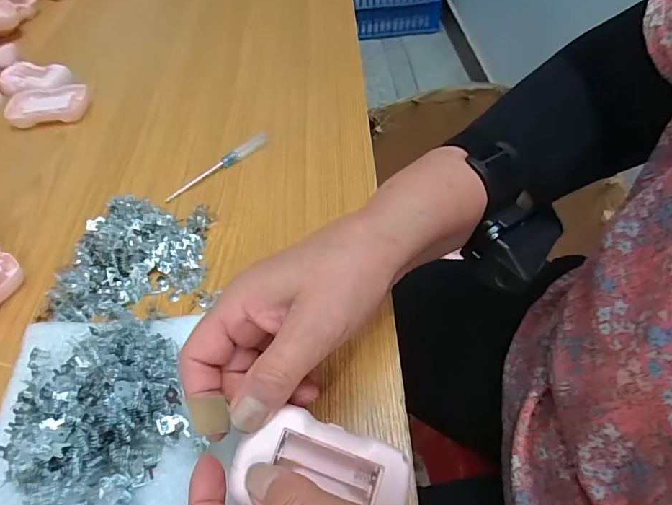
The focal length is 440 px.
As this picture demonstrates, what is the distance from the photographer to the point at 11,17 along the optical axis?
2.111 feet

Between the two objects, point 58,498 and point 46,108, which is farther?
point 46,108

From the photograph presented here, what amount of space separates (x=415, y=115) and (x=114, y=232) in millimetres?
835

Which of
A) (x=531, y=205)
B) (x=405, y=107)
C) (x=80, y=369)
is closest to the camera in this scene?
(x=80, y=369)

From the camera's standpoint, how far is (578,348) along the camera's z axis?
0.977ft

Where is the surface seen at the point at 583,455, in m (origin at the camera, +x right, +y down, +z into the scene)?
(0.147, 0.123, 0.269)

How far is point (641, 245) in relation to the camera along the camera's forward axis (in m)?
0.262

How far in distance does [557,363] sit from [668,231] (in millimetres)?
109

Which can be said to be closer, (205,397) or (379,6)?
(205,397)

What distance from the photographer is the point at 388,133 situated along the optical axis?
1.059 metres

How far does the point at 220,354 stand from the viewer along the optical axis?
223mm

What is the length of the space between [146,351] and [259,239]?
137mm

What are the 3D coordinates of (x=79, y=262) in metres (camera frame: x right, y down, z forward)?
(-0.215, 0.009, 0.352)

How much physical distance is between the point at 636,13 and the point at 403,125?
753 millimetres

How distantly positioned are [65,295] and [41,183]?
0.600 ft

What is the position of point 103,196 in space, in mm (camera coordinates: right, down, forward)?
(-234, -54, 428)

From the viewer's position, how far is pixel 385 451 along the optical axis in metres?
0.215

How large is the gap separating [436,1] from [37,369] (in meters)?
2.168

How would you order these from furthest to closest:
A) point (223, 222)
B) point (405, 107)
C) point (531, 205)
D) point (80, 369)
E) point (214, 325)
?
point (405, 107)
point (223, 222)
point (531, 205)
point (80, 369)
point (214, 325)

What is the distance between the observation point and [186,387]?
0.216 meters

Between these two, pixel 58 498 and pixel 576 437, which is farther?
pixel 576 437

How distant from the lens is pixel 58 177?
0.448m

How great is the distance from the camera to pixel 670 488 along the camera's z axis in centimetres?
22.6
